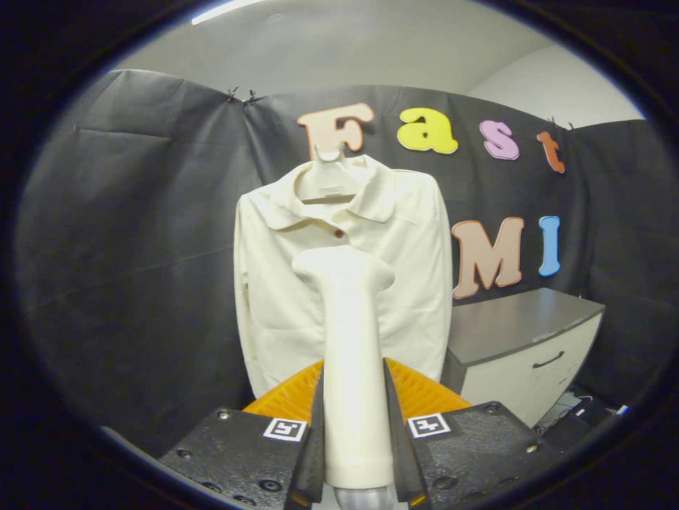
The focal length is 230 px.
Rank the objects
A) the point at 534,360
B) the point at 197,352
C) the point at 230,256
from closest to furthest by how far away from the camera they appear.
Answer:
the point at 534,360 → the point at 197,352 → the point at 230,256

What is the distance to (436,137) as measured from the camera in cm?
72.4

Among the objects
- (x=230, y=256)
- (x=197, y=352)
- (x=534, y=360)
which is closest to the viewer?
(x=534, y=360)

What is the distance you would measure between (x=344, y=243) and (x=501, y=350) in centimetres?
38.4

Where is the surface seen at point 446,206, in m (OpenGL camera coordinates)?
(0.376, 0.202, -0.745)

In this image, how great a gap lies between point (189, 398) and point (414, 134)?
120.2 centimetres

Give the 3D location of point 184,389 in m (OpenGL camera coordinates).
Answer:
(-0.409, -0.383, -0.389)

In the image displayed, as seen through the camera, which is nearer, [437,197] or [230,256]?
[437,197]

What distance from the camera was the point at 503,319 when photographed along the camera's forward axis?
465 mm

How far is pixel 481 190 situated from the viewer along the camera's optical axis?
2.400 feet

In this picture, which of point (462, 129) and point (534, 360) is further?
point (462, 129)

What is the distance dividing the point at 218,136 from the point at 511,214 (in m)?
1.153

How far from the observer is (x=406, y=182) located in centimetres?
40.6

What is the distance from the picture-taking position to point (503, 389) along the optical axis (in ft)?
1.150

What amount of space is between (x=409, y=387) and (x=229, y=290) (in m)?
0.612

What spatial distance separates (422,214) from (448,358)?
0.334 metres

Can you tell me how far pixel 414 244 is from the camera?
38.2cm

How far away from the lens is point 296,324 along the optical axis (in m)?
0.399

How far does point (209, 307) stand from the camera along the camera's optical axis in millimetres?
535

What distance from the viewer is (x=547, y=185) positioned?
0.702m

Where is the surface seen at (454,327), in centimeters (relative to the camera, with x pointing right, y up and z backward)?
(27.6, -20.0, -48.5)

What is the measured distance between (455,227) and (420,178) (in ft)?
1.416

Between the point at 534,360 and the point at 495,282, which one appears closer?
the point at 534,360
